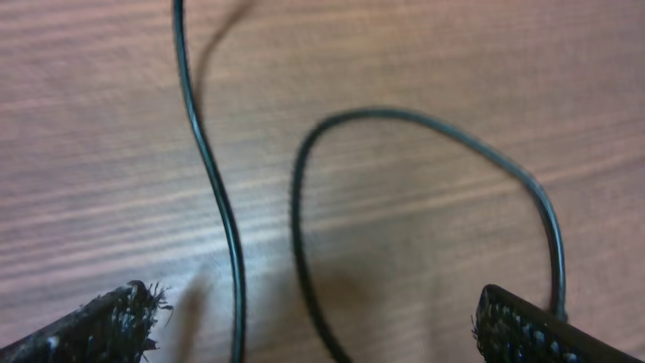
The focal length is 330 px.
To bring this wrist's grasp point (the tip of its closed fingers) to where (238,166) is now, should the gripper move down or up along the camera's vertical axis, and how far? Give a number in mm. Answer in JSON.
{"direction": "up", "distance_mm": 41}

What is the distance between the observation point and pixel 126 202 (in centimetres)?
13.9

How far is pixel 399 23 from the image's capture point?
0.182m

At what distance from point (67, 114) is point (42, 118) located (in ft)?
0.033

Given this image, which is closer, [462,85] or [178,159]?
[178,159]

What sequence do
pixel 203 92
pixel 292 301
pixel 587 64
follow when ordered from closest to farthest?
pixel 292 301 < pixel 203 92 < pixel 587 64

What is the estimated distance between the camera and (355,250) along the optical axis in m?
0.144

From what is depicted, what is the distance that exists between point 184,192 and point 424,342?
0.121 metres

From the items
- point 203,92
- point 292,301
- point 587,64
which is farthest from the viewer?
point 587,64

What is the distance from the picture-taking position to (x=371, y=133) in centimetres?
16.1

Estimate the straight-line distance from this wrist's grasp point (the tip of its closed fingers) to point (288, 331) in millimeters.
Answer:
47

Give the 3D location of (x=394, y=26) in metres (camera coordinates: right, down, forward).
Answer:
(0.042, -0.085, 0.181)

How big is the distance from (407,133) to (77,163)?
0.498ft

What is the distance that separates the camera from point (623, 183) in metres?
0.168

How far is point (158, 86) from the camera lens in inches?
6.14

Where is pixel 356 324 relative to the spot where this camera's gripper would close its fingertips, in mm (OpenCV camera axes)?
(15, 25, 40)

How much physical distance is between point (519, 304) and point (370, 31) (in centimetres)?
15.1

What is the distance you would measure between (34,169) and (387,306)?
0.162 m

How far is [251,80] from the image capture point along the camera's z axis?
16.2cm

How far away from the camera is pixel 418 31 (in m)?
0.182

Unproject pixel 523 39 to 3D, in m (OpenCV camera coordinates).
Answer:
(0.118, -0.081, 0.188)

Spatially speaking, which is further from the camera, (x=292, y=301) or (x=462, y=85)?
(x=462, y=85)

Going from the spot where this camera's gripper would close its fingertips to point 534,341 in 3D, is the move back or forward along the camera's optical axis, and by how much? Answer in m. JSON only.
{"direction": "back", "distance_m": 0.025}

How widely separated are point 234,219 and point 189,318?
42 mm

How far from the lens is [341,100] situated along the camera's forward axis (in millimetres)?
164

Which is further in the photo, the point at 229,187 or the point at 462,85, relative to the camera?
the point at 462,85

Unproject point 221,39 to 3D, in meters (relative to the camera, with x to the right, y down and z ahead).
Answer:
(-0.050, -0.072, 0.167)
